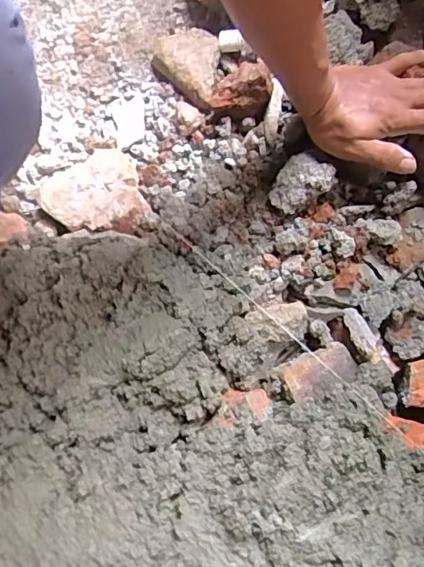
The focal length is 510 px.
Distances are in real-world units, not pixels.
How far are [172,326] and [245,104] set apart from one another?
0.240 m

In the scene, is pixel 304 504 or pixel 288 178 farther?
pixel 288 178

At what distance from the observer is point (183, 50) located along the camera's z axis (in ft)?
1.802

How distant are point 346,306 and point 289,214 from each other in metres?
0.108

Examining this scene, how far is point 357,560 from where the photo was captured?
36.2 centimetres

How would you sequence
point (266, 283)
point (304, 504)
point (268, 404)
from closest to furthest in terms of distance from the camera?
point (304, 504)
point (268, 404)
point (266, 283)

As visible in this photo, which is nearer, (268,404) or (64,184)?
(268,404)

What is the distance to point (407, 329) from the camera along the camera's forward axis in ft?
1.475

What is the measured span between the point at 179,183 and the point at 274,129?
0.369 feet

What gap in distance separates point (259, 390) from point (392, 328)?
13.8 cm

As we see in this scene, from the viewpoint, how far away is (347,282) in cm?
46.8

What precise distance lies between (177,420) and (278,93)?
1.115 ft

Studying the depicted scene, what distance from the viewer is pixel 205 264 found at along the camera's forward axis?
1.531 feet

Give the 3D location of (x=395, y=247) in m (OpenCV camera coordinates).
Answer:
(0.177, -0.034, 0.475)

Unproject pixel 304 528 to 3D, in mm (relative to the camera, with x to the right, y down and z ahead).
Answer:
(71, 186, 376)

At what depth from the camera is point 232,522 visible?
0.382m

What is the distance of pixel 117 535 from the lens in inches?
15.50

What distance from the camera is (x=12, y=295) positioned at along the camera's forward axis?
48.0 cm

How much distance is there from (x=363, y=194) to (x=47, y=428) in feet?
1.178

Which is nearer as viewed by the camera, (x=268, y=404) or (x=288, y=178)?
(x=268, y=404)

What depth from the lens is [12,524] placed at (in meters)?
0.397

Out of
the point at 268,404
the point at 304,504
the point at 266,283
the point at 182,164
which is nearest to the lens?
the point at 304,504

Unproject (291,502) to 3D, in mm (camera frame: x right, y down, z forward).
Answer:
(62, 167, 382)
